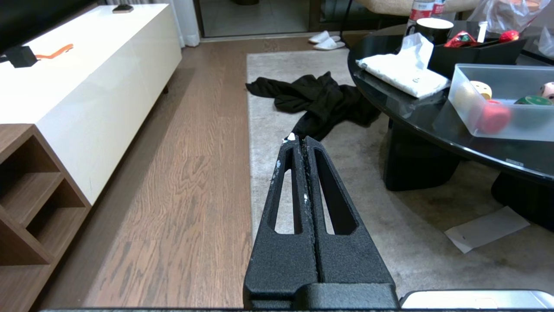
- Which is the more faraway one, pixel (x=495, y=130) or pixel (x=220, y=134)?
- Pixel (x=220, y=134).
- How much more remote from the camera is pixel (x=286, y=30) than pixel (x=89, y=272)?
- 155.5 cm.
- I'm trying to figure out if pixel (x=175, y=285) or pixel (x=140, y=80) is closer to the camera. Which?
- Pixel (x=175, y=285).
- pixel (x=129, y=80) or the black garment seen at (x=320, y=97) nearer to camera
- Pixel (x=129, y=80).
